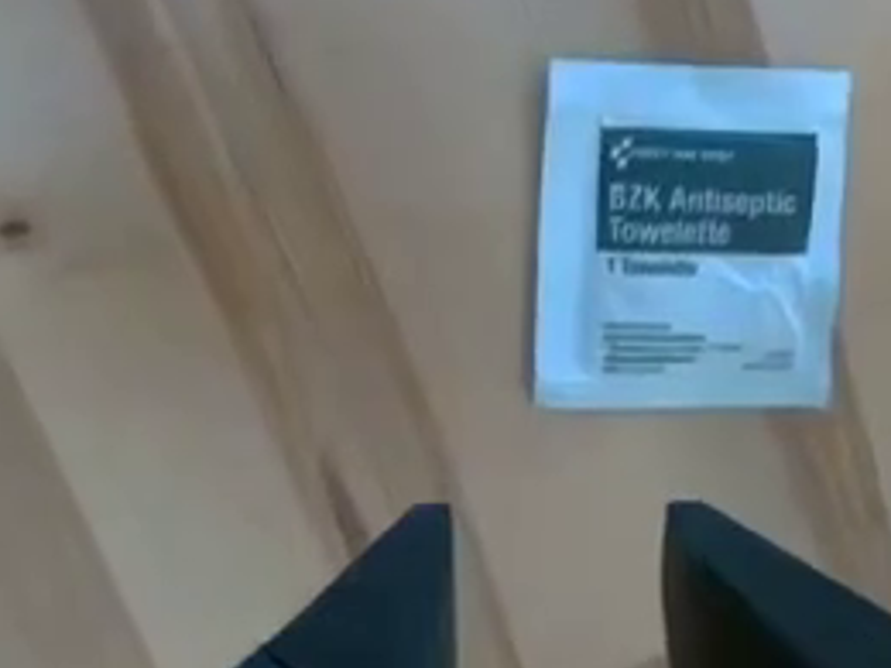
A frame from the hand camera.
If I pad the canvas so the packet marked antiseptic towelette ends up centred, which side needs no padding, right or left?
Left.
Splitting the image down the middle, would the left piece hold more or less of the packet marked antiseptic towelette than the right piece?
Less.
